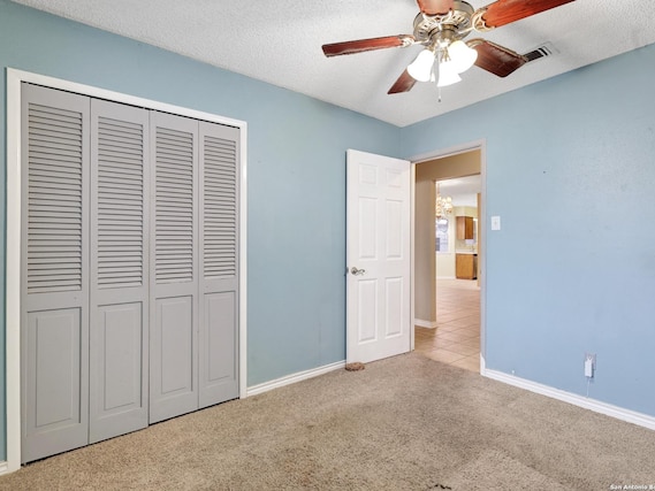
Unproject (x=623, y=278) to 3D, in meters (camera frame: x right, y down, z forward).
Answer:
(2.01, 0.23, 2.29)

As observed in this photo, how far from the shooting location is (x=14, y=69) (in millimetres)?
1916

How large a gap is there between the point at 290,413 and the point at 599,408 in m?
2.15

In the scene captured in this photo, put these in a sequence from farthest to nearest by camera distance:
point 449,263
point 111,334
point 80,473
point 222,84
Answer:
point 449,263 → point 222,84 → point 111,334 → point 80,473

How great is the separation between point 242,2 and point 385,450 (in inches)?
102

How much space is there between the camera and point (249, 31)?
2.15 meters

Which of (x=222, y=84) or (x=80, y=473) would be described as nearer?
(x=80, y=473)

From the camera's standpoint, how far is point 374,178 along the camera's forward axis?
11.4 feet

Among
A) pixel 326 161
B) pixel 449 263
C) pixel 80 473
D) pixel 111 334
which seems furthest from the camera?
pixel 449 263

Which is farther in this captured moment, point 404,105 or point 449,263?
point 449,263

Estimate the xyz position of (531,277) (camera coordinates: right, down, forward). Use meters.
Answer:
(1.65, 0.26, 2.77)

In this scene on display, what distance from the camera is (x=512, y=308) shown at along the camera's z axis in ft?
9.47

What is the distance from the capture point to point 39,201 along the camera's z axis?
1991mm

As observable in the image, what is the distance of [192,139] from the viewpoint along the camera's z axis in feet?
8.11

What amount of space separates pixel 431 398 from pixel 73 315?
2.44 metres

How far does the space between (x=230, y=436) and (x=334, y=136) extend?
2519mm

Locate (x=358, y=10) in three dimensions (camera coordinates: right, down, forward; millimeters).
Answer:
(172, -1277, 1898)

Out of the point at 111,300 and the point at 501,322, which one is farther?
the point at 501,322

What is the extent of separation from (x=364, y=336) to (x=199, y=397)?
5.12ft

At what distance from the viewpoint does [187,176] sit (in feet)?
8.05

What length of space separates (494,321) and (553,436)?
1.06 meters

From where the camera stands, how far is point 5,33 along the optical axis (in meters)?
1.91

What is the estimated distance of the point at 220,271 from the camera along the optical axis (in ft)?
8.52
